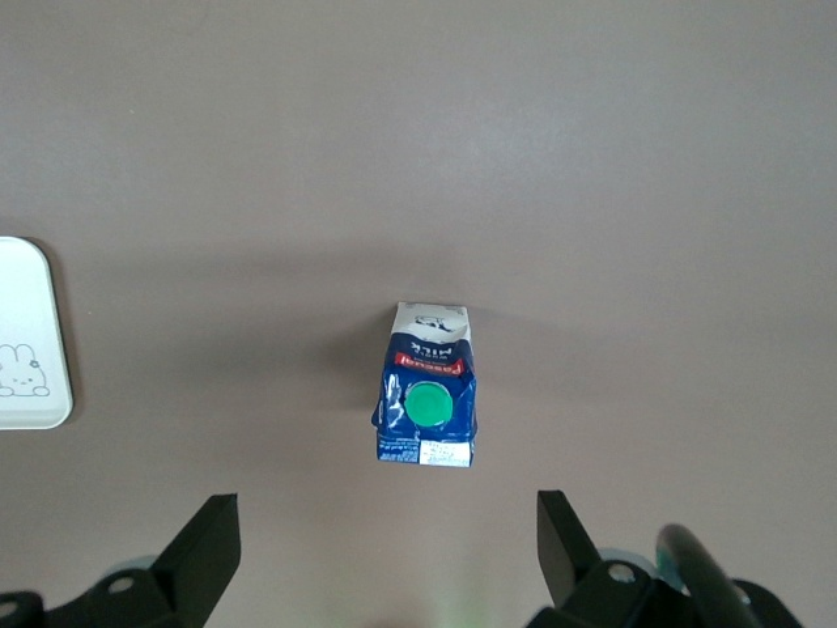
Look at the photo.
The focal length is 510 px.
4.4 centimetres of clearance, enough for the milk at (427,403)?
Nope
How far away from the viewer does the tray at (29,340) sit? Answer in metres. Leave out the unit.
0.561
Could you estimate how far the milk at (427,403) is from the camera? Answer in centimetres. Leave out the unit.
36.5
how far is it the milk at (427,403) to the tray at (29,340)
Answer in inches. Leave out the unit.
19.1
